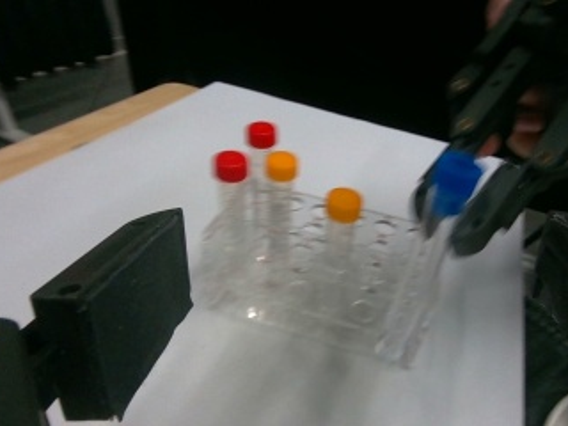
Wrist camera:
the smooth blue plastic cap at <457, 173> longest dimension (cm) = 2.2
estimated width of the orange cap at <345, 199> (cm) = 1.9
width (the smooth blue plastic cap at <457, 173>) (cm) = 1.4
the orange cap at <345, 199> vs the smooth blue plastic cap at <457, 173> nearer camera = smooth blue plastic cap
